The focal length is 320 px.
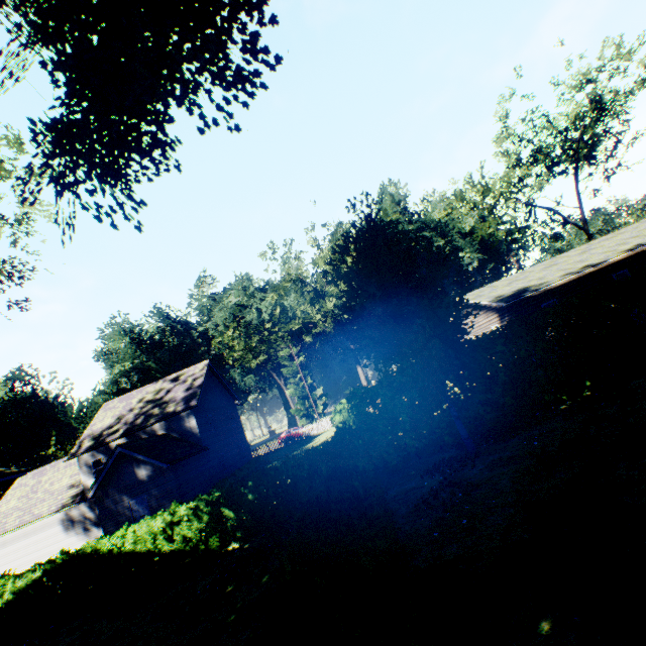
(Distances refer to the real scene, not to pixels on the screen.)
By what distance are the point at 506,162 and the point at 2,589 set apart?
152ft

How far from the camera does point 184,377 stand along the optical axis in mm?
31047

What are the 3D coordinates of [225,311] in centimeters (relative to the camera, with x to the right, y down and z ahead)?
(-2092, -249, 6938)

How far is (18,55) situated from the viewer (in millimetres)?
9656

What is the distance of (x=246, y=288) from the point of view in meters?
68.9

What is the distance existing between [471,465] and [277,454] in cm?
2921

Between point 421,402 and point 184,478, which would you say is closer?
point 421,402

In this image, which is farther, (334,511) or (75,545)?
(75,545)

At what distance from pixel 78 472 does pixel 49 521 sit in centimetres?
394

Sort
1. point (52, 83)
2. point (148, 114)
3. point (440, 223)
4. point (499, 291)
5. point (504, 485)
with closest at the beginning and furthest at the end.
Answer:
point (504, 485), point (52, 83), point (148, 114), point (499, 291), point (440, 223)

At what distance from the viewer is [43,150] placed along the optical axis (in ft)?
25.1

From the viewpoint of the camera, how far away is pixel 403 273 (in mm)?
10672

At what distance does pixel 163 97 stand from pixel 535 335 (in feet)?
43.3

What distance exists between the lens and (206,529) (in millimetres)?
10875

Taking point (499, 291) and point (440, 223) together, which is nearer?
point (499, 291)

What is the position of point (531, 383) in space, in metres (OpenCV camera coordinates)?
(7.24, 2.09, 11.23)

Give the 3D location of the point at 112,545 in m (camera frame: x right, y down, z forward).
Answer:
(-7.53, 7.97, 11.56)

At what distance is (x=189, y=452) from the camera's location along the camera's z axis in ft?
76.0

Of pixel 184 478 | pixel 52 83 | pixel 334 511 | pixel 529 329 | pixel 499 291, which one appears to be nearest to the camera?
pixel 334 511

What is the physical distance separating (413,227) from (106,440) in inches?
2185

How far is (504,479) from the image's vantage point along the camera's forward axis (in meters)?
7.48

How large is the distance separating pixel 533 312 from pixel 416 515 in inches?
724

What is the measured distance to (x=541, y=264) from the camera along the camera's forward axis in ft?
85.1
